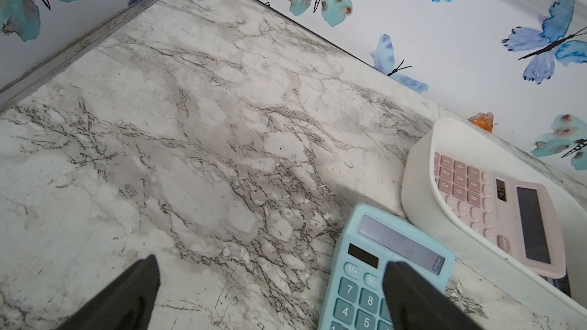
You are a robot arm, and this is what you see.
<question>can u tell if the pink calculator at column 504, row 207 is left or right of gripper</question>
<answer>Confirmed: right.</answer>
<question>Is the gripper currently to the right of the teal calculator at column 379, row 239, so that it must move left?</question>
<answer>no</answer>
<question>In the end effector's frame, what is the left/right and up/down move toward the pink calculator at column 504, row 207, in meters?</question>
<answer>Go 0.291 m right and 0.125 m down.</answer>
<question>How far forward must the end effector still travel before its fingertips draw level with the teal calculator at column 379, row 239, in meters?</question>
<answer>I'd say 0.109 m.</answer>
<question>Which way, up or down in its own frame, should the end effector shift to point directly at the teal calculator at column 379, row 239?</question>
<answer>Shift down.</answer>
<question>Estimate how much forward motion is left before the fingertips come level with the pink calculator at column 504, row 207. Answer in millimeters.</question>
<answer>About 168 mm, forward only.</answer>
